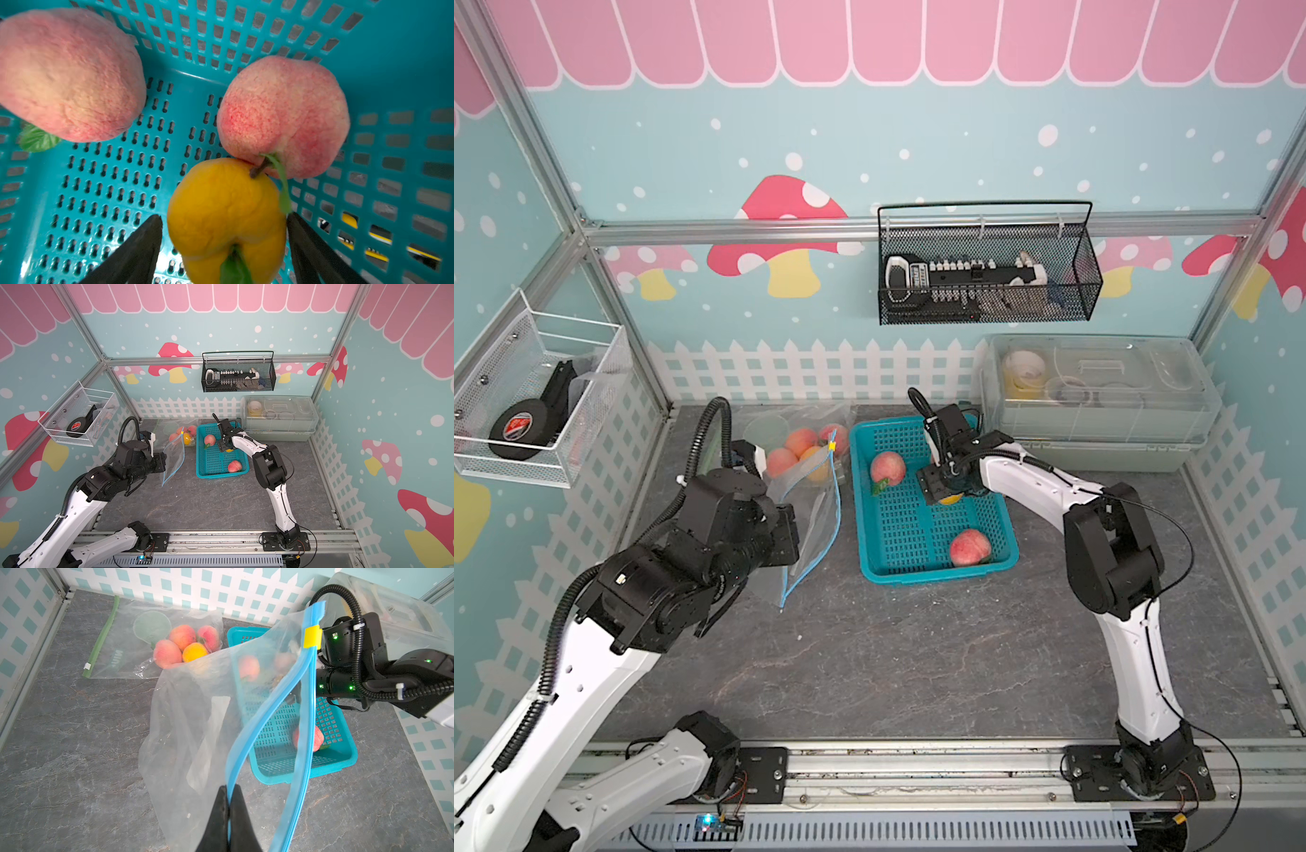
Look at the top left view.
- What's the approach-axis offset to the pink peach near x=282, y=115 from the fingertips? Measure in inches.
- Roughly 0.4 in
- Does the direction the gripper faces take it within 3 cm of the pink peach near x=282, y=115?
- No
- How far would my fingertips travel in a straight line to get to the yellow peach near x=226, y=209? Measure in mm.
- Roughly 26 mm
